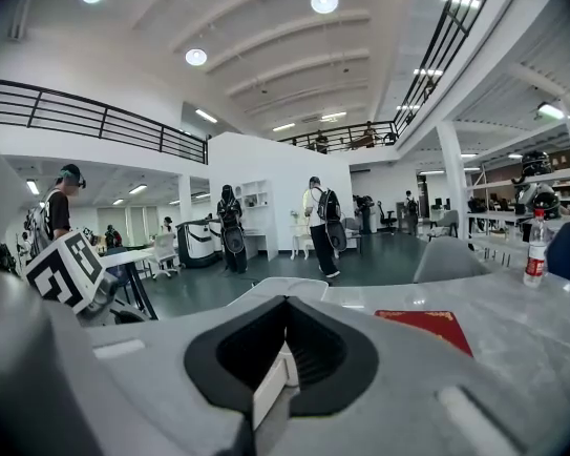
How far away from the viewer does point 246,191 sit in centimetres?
388.3

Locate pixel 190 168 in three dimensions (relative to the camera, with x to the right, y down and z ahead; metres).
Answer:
(-2.588, -1.587, 3.786)

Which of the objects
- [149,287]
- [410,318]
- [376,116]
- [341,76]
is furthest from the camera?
[376,116]

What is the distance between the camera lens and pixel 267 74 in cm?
412.0

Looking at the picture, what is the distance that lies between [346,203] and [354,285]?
6.228 feet

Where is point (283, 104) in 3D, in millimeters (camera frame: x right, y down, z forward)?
(-71, -5323, 5724)

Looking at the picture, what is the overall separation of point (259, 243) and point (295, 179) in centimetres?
187.0

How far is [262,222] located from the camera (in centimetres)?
384.5

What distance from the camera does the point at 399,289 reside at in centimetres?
43.7

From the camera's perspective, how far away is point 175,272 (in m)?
3.03

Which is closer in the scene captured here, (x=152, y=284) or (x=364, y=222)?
(x=152, y=284)

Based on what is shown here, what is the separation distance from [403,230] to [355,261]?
3435 millimetres

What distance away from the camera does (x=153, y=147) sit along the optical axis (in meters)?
2.98

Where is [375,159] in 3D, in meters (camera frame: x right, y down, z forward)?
(2.781, -2.096, 4.196)

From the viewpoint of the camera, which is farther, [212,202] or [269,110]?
[269,110]

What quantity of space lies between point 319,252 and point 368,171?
4198 millimetres

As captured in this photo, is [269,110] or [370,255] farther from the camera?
[269,110]

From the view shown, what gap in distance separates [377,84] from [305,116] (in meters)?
3.56

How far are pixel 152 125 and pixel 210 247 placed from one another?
135.79 inches

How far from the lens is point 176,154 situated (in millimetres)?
3526

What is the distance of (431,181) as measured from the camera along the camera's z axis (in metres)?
4.84

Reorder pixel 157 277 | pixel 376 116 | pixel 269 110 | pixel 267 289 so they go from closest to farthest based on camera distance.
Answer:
1. pixel 267 289
2. pixel 157 277
3. pixel 376 116
4. pixel 269 110

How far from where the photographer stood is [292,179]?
3569mm
